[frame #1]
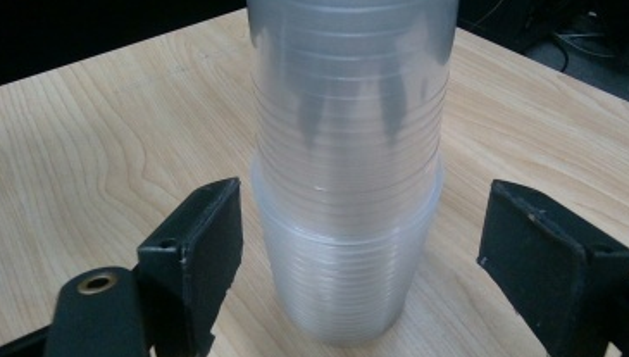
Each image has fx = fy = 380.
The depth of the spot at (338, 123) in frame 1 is 3.7 in.
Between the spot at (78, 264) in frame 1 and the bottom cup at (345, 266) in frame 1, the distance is 6.9 in.
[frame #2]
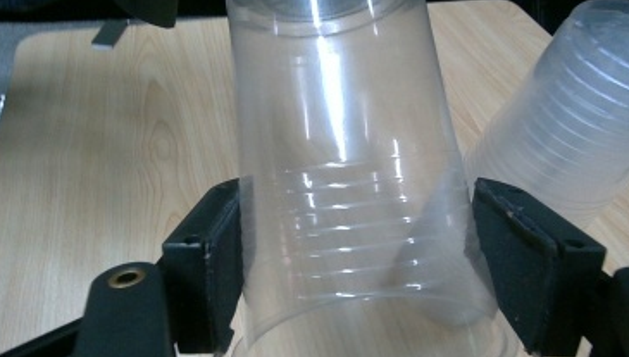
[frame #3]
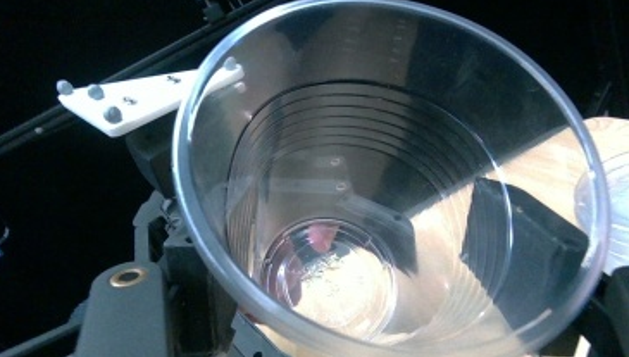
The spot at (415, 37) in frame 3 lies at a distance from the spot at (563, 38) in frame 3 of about 52.1 in.
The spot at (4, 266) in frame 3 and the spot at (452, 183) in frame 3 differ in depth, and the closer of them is the spot at (452, 183) in frame 3.
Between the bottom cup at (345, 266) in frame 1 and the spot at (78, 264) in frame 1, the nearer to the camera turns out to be the bottom cup at (345, 266) in frame 1.
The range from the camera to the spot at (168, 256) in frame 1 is 2.7 in.
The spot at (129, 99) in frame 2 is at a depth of 13.4 in.
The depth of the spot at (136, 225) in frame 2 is 10.4 in.
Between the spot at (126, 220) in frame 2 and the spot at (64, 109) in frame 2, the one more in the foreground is the spot at (126, 220) in frame 2.
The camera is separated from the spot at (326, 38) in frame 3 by 4.9 in.
